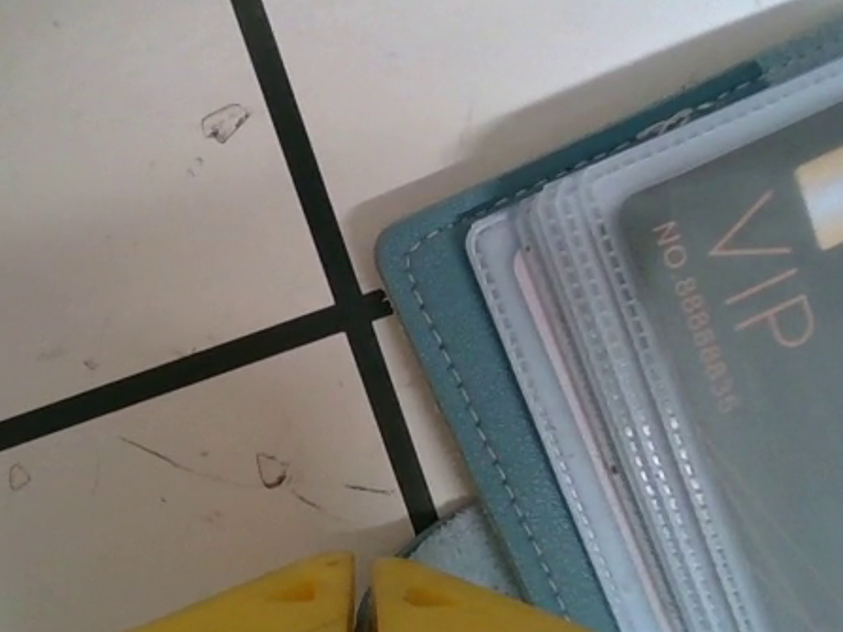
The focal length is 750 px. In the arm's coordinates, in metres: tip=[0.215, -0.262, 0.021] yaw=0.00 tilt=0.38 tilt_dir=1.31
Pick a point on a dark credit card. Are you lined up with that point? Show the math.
Dark credit card: pixel (808, 429)
Where the gripper would land: (351, 546)
Gap right in the image ≈ 0.062 m
Gap up in the image ≈ 0.019 m
Image right, in the arm's axes = (cos(yaw), sin(yaw)) = (cos(0.00), sin(0.00)) = (1.000, 0.000)
Image up, in the arm's axes = (-sin(yaw), cos(yaw)) = (0.000, 1.000)
Move = gap right × image right + gap up × image up = 0.062 × (1.000, 0.000) + 0.019 × (0.000, 1.000) = (0.062, 0.019) m
Goal = tip + move = (0.215, -0.262) + (0.062, 0.019) = (0.277, -0.243) m
Distance to move = √(0.062² + 0.019²) = 0.065 m
Lined up (within 0.02 m)? 0.065 ≥ 0.02, so no
